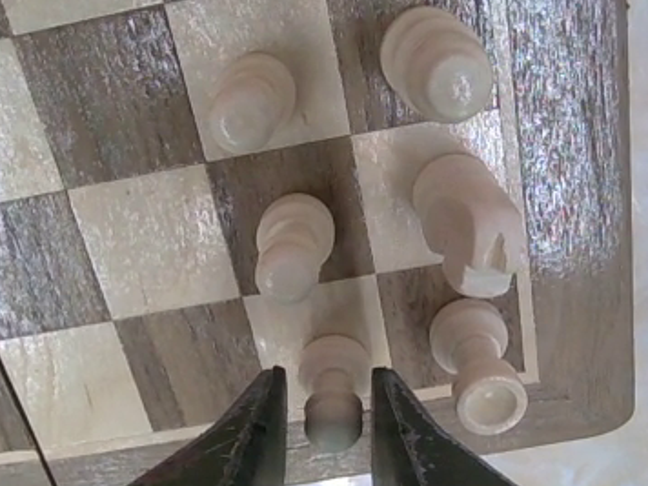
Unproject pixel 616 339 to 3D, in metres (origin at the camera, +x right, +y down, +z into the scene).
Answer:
(0.067, 0.022, 0.159)

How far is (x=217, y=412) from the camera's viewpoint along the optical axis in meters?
0.168

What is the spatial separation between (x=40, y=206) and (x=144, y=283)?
2.6 centimetres

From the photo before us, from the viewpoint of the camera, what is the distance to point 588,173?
14.6 cm

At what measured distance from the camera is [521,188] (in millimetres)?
147

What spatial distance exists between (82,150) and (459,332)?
0.086m

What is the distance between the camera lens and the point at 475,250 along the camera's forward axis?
4.37 inches

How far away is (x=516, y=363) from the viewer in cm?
16.2

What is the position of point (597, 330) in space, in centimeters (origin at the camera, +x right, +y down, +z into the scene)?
(6.2, 2.0, 15.8)

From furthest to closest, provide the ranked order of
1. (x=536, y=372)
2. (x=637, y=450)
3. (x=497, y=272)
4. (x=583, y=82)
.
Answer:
(x=637, y=450) → (x=536, y=372) → (x=583, y=82) → (x=497, y=272)

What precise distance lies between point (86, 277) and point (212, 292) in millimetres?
27

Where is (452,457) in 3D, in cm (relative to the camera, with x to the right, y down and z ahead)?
(1.7, 2.9, 9.4)

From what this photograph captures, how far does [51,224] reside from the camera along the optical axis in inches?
5.98

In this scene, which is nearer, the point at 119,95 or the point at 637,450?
the point at 119,95

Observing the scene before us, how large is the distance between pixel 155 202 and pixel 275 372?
0.143 feet

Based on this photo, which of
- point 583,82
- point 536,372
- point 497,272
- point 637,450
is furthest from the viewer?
point 637,450

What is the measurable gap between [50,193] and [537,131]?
0.100m

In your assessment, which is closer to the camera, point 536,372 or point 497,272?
point 497,272

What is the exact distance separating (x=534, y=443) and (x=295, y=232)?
0.270ft

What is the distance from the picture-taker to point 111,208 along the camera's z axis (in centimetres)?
15.0

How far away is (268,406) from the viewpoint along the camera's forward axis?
11.9 centimetres

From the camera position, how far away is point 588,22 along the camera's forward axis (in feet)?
0.444

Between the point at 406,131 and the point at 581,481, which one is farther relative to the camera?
the point at 581,481
